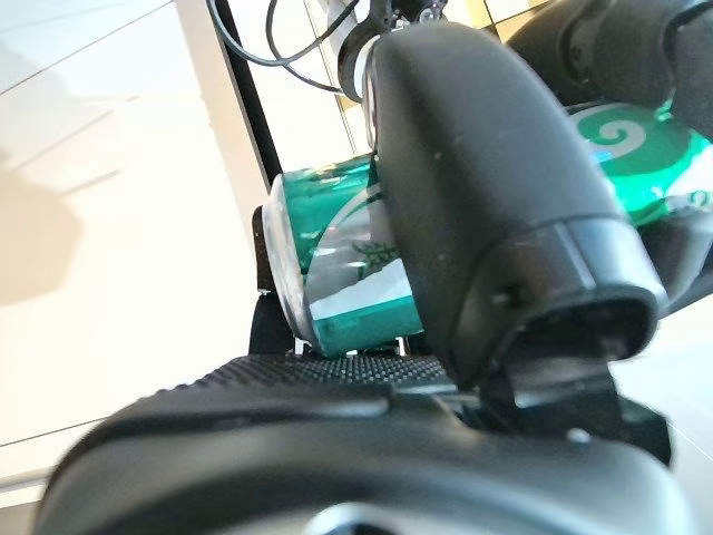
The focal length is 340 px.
Question: Depth reading at the spot at (244, 240)? Roughly is fine. Don't use digits.
Answer: three hundred forty-six millimetres

Question: How far from the camera would you say the spot at (103, 410) is? Roughly is fine. Don't use digits.
Answer: three hundred sixty-six millimetres

Question: At what distance from the camera does the spot at (243, 253) appear? Roughly is fine. Don't use digits.
Answer: three hundred forty-six millimetres

Question: What's the camera depth reading for the spot at (299, 89)? Roughly is fine. Don't use digits.
Answer: three hundred twenty-seven millimetres

Question: I'd like to know the distance between the spot at (103, 410) and the spot at (244, 240). Roughly is fine. Don't use digits.
Answer: two hundred forty-three millimetres

Question: If you stretched a string from the spot at (243, 253) straight to the spot at (299, 89), how long would it be? Roughly is fine. Don't use digits.
Answer: one hundred sixty-nine millimetres

